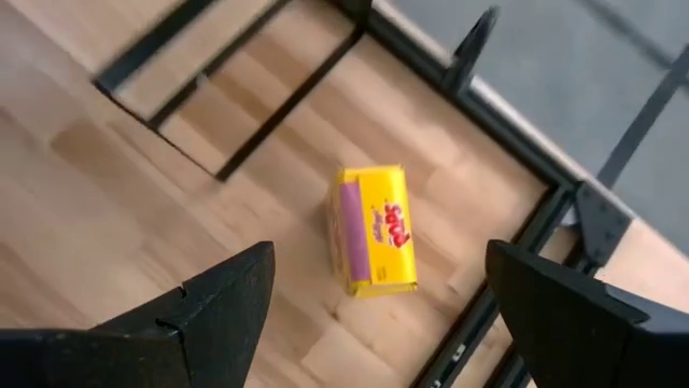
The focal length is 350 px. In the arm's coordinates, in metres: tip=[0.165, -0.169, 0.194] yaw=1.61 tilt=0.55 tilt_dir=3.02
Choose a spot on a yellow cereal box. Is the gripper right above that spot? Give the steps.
Yellow cereal box: pixel (371, 241)
Where the gripper would land: (355, 255)
Error right in the picture ≈ 0.009 m
Error up in the picture ≈ 0.008 m
Picture right, in the arm's axes = (cos(yaw), sin(yaw)) = (cos(1.61), sin(1.61)) = (-0.039, 0.999)
Picture up, in the arm's axes = (-sin(yaw), cos(yaw)) = (-0.999, -0.039)
Move = error right · picture right + error up · picture up = 0.009 · (-0.039, 0.999) + 0.008 · (-0.999, -0.039) = (-0.008, 0.009) m
New position = tip + move = (0.165, -0.169) + (-0.008, 0.009) = (0.157, -0.160) m
Distance to move = √((-0.008)² + 0.009²) = 0.012 m
Lined up (within 0.02 m)? 0.012 < 0.02, so yes
